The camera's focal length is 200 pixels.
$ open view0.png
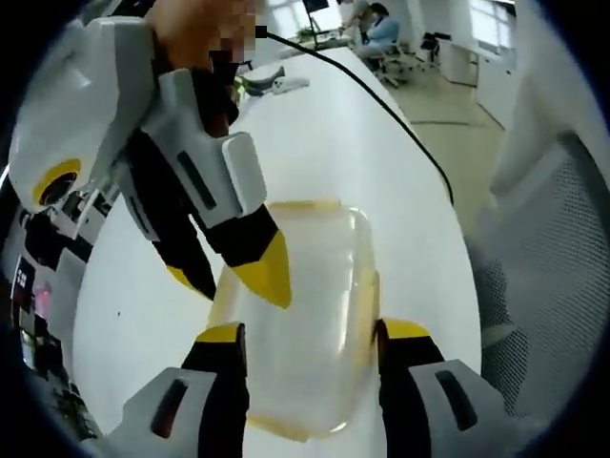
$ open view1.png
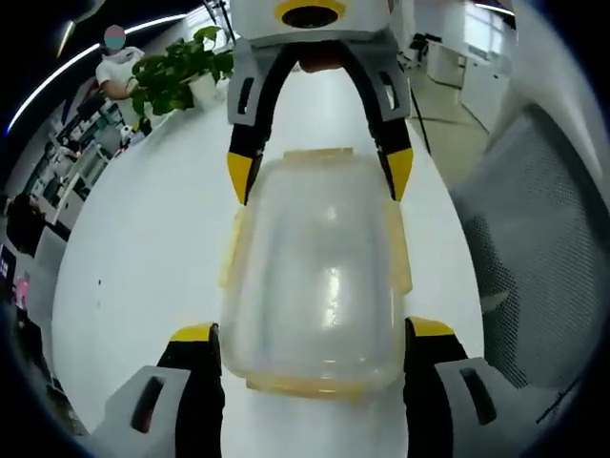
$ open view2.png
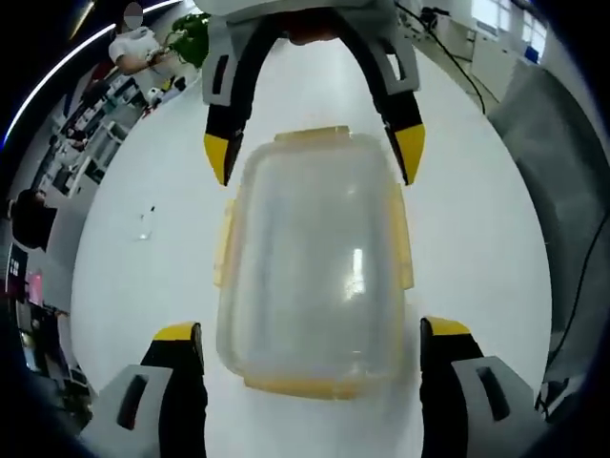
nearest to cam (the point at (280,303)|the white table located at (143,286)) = point at (280,303)
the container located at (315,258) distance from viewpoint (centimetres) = 17.6
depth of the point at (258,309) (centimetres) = 16.7
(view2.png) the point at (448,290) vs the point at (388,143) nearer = point at (448,290)
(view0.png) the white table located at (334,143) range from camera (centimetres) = 32.5
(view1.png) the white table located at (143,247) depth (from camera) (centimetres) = 24.0
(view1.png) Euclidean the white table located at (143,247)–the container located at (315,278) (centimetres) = 27.5
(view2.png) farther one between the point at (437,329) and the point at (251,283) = point at (251,283)
